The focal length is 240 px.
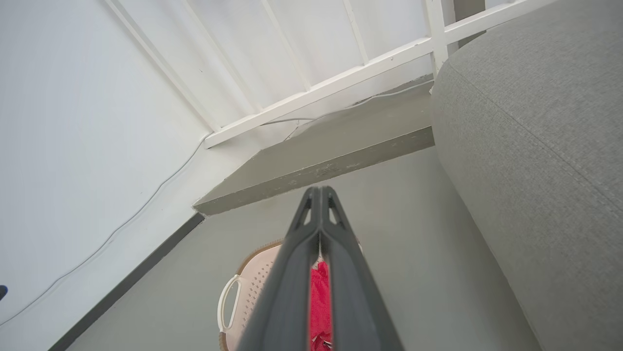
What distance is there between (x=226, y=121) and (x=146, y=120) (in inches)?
10.44

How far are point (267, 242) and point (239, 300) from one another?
0.254m

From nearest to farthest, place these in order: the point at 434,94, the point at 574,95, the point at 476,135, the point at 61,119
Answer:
the point at 574,95, the point at 476,135, the point at 434,94, the point at 61,119

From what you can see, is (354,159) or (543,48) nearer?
(543,48)

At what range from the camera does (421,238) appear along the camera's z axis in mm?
513

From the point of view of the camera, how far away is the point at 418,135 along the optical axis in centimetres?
68.1

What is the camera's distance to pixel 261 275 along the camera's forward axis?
1.743ft

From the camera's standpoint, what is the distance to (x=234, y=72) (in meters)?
0.759

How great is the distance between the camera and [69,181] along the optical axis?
690mm

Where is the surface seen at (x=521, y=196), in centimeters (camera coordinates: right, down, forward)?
(20.5, 2.2, 23.1)

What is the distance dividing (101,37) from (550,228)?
1064 millimetres

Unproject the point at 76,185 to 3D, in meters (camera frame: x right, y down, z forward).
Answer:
(-0.739, 0.037, 0.703)

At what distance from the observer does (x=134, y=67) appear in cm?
72.9

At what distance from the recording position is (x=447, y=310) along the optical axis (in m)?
0.402

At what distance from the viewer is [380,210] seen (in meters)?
0.611

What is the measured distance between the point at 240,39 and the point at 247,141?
1.264 ft

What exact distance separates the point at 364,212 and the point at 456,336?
0.320 m

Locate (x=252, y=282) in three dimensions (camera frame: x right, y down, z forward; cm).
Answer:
(-13.5, 23.8, 51.8)

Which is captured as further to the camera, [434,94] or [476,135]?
[434,94]

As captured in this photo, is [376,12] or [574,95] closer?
[574,95]

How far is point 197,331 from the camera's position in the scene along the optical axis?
0.604m

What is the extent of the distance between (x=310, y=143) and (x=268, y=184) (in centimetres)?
21.6

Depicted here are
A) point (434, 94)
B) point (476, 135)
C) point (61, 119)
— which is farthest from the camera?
point (61, 119)
